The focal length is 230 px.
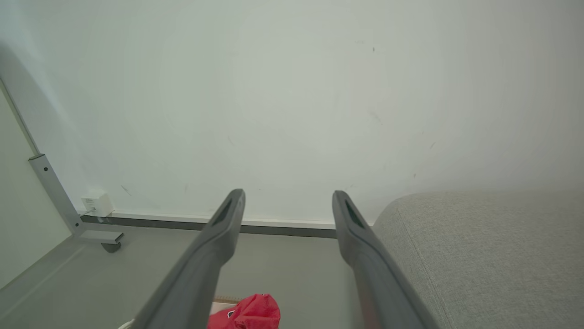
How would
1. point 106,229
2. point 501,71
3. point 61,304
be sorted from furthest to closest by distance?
point 106,229, point 61,304, point 501,71

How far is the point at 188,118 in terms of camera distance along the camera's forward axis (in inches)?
26.80

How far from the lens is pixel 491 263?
26.2cm

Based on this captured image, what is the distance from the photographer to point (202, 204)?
2.746ft

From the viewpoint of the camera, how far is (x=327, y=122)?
0.624 metres

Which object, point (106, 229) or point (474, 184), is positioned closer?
point (474, 184)

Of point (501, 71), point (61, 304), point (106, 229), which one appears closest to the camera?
point (501, 71)

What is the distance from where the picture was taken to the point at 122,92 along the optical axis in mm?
672

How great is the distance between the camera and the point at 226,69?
0.597m

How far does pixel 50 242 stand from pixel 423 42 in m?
1.244

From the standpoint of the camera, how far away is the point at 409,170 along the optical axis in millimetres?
655

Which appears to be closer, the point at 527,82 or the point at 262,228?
the point at 527,82

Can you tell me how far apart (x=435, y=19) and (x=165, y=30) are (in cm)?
66.1

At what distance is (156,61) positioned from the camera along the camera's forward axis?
615 mm

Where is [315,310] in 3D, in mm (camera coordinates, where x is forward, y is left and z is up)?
(592, -68, -346)

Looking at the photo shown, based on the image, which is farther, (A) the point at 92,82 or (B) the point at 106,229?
(B) the point at 106,229

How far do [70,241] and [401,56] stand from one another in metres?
1.200

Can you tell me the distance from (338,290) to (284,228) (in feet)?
0.932

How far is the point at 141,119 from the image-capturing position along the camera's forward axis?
0.707 m

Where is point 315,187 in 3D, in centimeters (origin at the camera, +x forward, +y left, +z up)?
(73.0, -8.2, -1.9)

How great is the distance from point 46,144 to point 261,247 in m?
0.920

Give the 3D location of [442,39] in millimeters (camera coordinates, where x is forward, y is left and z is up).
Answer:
(491, -350, 326)

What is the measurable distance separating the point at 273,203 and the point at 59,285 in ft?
2.471
